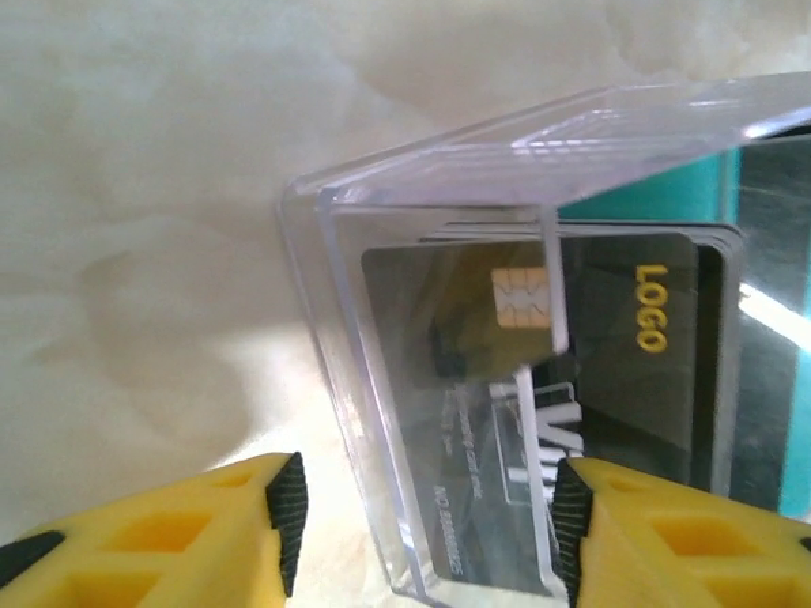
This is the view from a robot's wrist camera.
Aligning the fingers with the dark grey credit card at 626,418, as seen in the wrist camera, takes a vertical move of 1.0 centimetres up.
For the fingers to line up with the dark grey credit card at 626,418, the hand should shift 3.5 centimetres to the right.
